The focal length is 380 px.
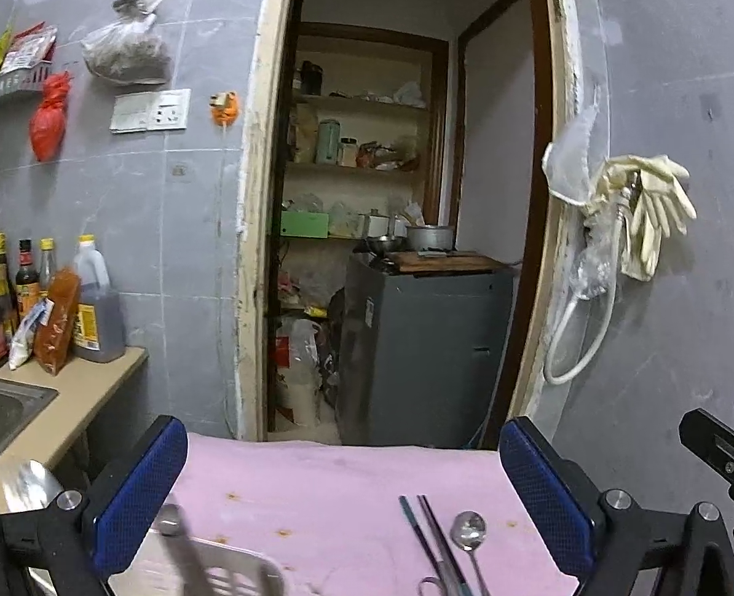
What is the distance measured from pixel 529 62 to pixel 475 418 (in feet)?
4.41

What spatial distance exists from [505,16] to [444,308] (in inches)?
50.20

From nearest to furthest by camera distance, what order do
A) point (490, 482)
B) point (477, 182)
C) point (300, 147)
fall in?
point (490, 482) → point (477, 182) → point (300, 147)

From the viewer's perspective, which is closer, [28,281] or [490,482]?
[490,482]

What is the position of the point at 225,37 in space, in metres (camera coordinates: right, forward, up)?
(-0.273, 0.588, 0.528)

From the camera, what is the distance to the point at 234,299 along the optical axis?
0.73 m

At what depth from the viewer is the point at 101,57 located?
0.47m

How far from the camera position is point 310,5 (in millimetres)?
1590

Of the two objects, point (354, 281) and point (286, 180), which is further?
point (286, 180)

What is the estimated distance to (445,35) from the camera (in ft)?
5.66

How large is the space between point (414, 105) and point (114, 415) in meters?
1.94

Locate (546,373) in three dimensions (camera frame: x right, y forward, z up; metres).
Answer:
(0.397, 0.756, -0.162)

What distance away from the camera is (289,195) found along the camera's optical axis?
1.96m

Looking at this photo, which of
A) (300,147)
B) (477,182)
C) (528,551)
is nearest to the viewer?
(528,551)

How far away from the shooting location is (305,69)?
1748 mm

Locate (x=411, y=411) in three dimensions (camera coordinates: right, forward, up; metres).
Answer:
(0.157, 1.263, -0.390)

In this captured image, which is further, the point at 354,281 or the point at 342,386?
the point at 342,386

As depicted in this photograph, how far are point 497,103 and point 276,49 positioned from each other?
1.08m

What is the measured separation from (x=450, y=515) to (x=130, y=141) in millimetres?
835

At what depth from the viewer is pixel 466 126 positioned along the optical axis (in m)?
1.70

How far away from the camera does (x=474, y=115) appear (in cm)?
161.0

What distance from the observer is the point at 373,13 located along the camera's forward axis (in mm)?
1654

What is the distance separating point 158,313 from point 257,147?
1.287 ft
